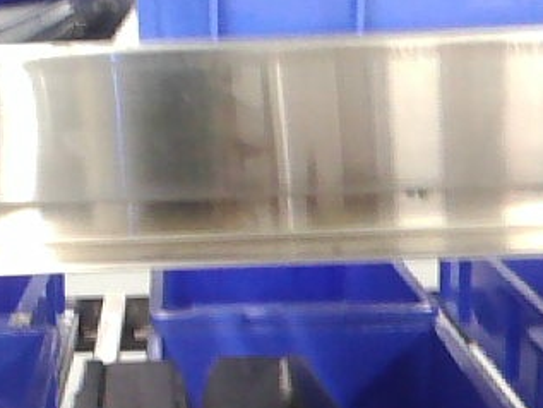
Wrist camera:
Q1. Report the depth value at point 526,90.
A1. 338 mm

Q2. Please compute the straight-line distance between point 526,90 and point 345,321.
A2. 649 mm

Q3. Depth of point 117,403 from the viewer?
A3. 104 mm

